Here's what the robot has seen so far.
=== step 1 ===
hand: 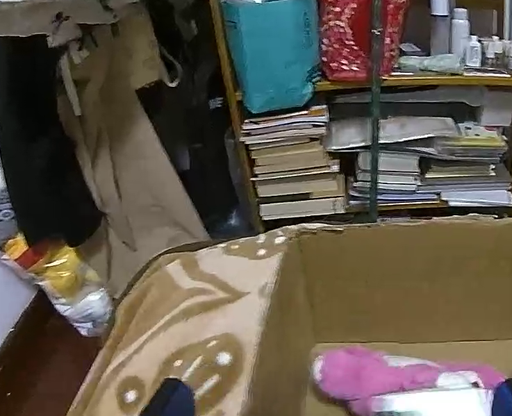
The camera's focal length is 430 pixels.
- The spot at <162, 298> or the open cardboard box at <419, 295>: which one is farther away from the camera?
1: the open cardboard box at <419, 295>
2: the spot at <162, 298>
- 2
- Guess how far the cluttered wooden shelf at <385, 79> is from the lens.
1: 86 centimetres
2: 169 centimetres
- 1
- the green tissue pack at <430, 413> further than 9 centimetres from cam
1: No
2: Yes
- 2
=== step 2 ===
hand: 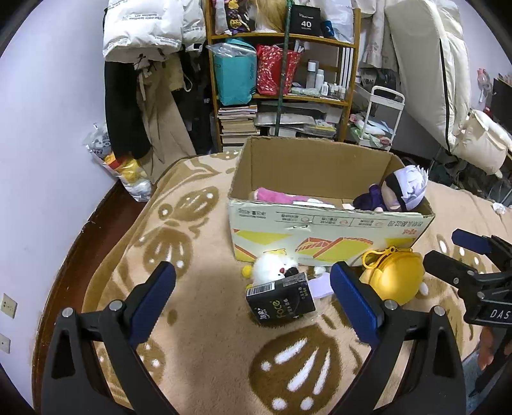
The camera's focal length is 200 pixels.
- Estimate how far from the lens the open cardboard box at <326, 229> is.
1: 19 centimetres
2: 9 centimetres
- 1
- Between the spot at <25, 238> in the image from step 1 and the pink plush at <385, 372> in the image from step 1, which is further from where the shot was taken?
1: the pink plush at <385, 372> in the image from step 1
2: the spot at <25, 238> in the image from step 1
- 2
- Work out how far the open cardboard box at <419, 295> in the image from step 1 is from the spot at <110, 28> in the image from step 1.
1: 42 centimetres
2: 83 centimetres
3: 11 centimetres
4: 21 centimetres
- 2
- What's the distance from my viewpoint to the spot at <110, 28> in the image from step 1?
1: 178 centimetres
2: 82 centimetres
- 2
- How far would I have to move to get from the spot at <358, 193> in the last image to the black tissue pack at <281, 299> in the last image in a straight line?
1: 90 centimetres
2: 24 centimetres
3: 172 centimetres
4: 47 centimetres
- 2
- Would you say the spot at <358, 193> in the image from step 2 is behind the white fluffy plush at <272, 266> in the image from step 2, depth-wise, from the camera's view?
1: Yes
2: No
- 1
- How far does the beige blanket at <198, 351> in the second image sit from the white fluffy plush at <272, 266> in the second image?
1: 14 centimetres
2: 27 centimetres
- 1
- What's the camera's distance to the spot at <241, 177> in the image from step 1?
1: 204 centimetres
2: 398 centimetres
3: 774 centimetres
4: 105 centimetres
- 4
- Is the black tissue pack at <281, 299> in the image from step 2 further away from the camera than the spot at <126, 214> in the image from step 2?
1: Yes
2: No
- 2
